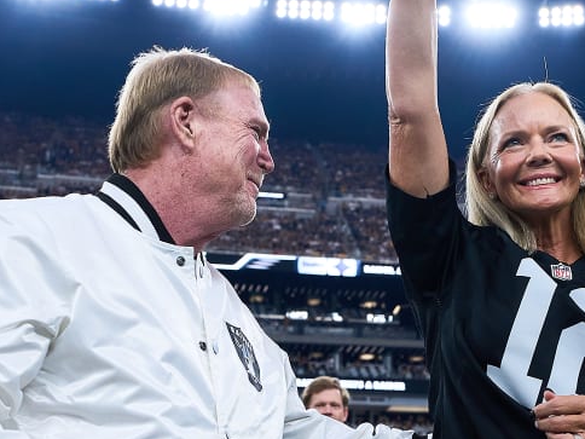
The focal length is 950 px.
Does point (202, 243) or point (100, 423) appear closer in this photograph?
point (100, 423)

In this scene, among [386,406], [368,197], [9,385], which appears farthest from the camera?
[368,197]

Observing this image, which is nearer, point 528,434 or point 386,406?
point 528,434

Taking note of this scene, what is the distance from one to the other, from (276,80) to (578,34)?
1285 centimetres

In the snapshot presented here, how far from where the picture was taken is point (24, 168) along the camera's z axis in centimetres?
3973

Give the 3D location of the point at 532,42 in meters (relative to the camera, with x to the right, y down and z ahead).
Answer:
(9.46, -6.95, 36.78)

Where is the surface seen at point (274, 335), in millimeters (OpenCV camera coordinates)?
(-600, 4333, 35648)

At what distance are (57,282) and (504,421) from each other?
3.39ft

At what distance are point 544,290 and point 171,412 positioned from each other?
93cm

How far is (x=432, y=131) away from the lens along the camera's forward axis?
223 cm

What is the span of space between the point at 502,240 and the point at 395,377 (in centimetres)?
3343

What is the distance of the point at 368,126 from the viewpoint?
4464 cm

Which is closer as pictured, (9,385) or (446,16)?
(9,385)

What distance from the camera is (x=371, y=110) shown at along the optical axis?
43.3 metres

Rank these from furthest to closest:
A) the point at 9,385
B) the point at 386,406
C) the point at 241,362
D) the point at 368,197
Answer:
the point at 368,197
the point at 386,406
the point at 241,362
the point at 9,385

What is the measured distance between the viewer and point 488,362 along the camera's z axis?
2211 mm

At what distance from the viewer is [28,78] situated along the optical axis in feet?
138

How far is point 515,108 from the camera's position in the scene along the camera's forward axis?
2.45 m

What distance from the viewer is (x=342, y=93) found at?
4205 cm

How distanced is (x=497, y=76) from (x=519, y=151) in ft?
122

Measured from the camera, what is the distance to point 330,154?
4470 centimetres

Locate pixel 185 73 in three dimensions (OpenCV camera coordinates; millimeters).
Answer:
(-268, -373, 2470)

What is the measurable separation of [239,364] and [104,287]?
41 centimetres
